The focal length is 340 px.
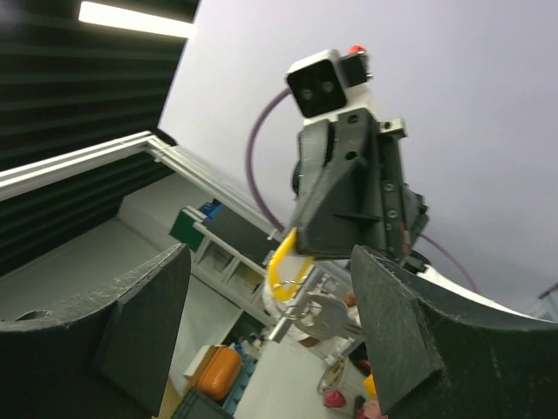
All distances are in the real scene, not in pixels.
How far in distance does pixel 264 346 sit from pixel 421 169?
8.510 feet

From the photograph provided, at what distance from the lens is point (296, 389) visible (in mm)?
2676

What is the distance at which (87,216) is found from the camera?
3446mm

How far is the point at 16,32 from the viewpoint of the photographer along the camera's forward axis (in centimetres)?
178.3

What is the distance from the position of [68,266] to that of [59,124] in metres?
1.439

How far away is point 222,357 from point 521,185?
7.565 ft

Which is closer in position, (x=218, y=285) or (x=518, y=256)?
(x=518, y=256)

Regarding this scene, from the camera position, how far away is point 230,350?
2.526 meters

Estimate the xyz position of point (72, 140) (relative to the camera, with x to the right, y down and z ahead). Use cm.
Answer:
(-156.6, -51.5, 260.5)

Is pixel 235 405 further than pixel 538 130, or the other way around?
pixel 235 405

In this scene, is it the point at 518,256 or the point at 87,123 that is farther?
the point at 87,123

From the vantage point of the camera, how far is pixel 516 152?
60.5 centimetres

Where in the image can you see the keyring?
(281, 266)

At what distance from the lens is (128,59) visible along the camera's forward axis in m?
2.607

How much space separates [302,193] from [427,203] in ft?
1.850

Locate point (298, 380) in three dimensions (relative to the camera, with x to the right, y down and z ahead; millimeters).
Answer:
(173, 1389, 2759)

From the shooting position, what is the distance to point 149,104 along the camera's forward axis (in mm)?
3194

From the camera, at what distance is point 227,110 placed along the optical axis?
742 millimetres
